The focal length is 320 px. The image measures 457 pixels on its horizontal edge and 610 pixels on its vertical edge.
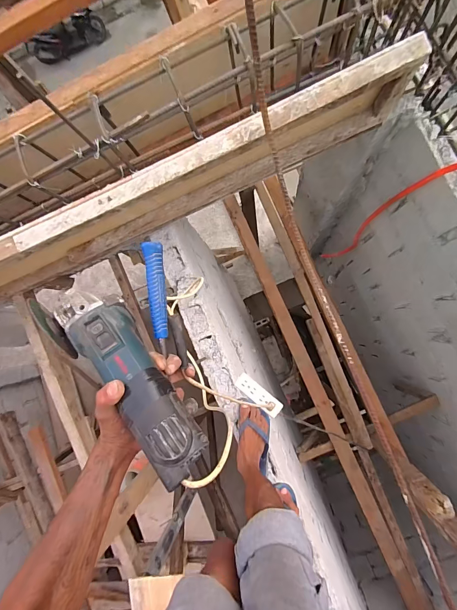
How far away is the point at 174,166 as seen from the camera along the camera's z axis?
0.752 m

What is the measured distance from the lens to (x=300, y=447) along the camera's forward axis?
1.827 metres

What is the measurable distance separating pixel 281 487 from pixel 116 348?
2.886 feet

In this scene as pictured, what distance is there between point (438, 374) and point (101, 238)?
1.692m

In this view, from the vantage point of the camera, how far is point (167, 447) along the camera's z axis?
0.324 meters

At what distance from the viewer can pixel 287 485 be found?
1.026 m

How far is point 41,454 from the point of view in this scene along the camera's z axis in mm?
2197

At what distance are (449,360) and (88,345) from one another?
1.609 meters

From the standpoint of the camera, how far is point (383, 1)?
669 mm

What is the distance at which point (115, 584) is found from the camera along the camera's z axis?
77.71 inches

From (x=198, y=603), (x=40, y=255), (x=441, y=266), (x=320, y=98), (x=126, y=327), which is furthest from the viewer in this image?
(x=40, y=255)

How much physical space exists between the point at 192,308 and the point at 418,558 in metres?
2.144

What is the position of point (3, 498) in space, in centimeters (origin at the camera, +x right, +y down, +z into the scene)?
(-148.6, 127.6, 211.7)

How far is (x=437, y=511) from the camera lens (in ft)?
3.510

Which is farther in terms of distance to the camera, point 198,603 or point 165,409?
point 198,603

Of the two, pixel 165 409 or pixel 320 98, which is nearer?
pixel 165 409

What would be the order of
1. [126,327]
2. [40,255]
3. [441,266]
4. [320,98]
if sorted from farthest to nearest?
[40,255] → [441,266] → [320,98] → [126,327]

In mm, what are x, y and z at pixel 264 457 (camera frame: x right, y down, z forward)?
(114, 476, 1002)

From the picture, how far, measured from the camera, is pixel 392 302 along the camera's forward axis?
73.02 inches

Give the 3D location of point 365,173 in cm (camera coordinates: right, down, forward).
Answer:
(61.2, -58.7, 143.3)

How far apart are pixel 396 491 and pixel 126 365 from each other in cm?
242.2

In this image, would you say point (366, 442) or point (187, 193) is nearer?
point (187, 193)

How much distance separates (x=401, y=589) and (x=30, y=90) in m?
3.139
